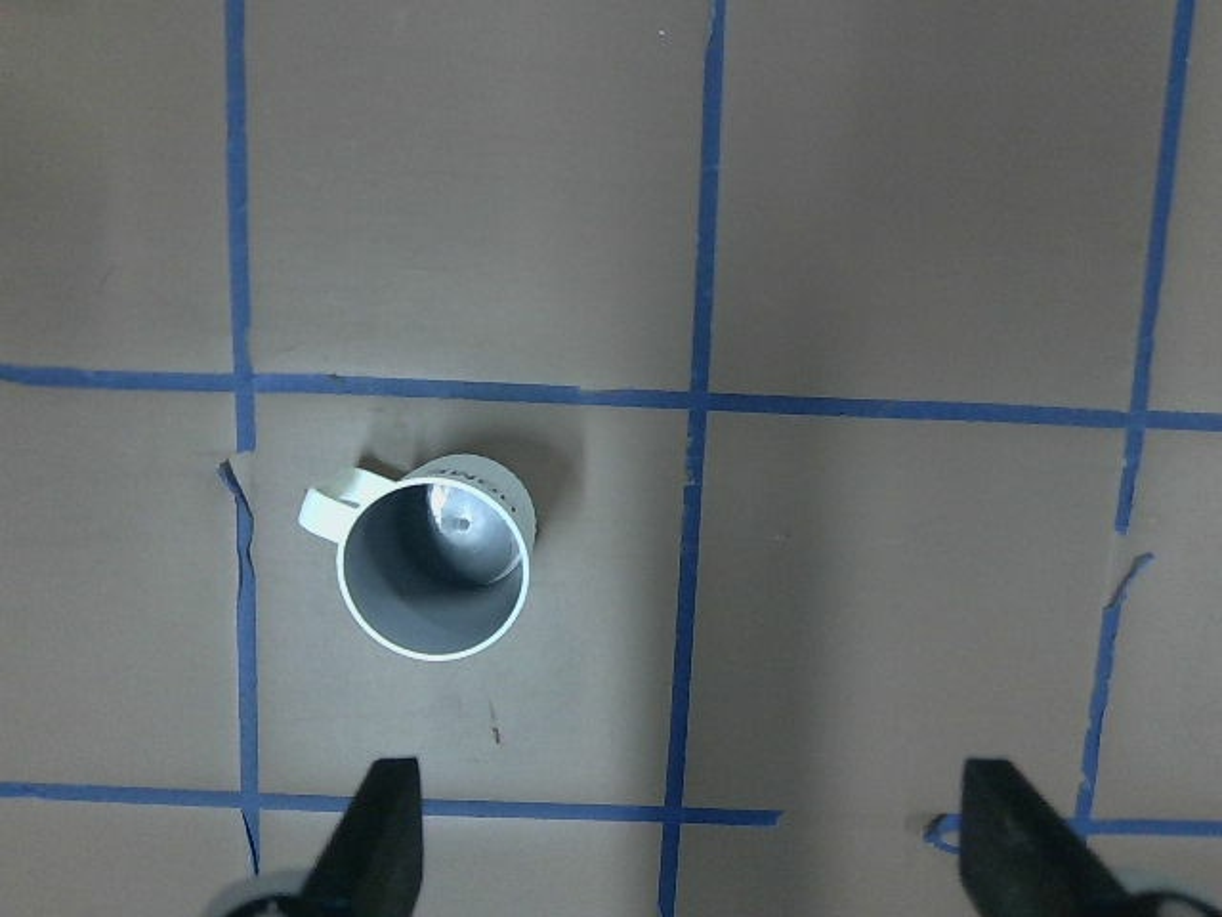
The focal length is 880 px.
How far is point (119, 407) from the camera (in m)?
0.47
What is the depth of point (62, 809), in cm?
50.0
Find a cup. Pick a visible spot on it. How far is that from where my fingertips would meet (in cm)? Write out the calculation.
Where the fingertips would meet: at (684, 778), depth ≈ 16.0 cm
Cup: at (434, 543), depth ≈ 48.4 cm
Ahead = object depth - fingertip depth = 48.4 - 16.0 = 32.4 cm
Right of the fingertips ≈ -11.3 cm
Down from the fingertips ≈ -1.1 cm
Total distance = √(ahead² + right² + down²) = √(32.4² + (-11.3)² + (-1.1)²) = 34.3 cm
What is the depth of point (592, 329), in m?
0.47
